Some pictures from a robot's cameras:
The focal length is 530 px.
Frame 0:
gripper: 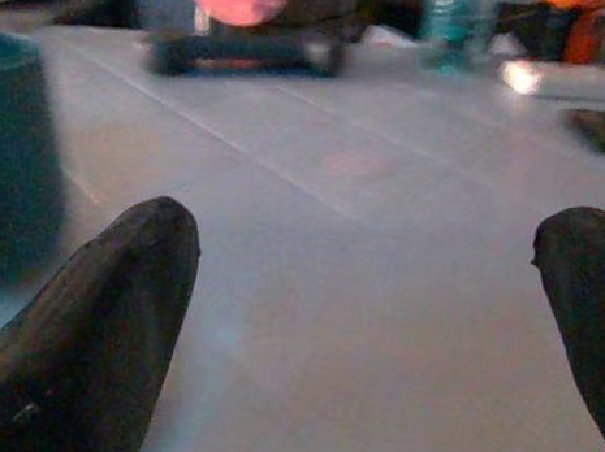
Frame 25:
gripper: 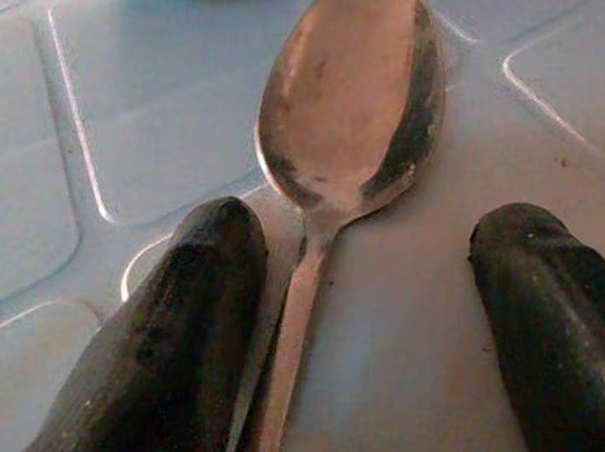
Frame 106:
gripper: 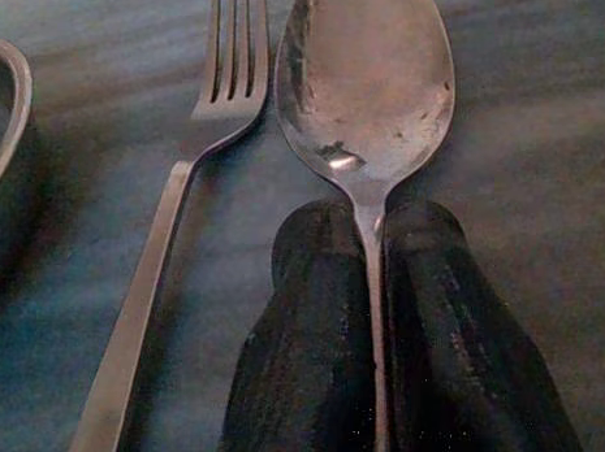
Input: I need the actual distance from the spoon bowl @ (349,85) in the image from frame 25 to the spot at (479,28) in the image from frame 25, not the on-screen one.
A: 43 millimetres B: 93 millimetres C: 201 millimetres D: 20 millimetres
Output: A: 43 millimetres
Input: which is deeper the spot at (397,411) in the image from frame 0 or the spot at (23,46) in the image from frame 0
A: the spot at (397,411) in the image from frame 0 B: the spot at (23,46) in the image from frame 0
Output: B: the spot at (23,46) in the image from frame 0
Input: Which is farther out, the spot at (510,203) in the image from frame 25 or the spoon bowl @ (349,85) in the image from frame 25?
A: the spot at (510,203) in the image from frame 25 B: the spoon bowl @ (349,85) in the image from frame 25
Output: B: the spoon bowl @ (349,85) in the image from frame 25
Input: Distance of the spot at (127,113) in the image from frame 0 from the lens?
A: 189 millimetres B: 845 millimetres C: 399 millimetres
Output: C: 399 millimetres
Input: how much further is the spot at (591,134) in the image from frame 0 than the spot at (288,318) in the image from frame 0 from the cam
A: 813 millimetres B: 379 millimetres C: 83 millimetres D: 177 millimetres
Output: D: 177 millimetres
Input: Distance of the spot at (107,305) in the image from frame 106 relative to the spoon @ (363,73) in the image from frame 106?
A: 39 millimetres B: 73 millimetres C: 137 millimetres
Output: B: 73 millimetres
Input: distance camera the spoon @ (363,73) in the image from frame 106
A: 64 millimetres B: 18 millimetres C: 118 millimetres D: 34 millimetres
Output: C: 118 millimetres
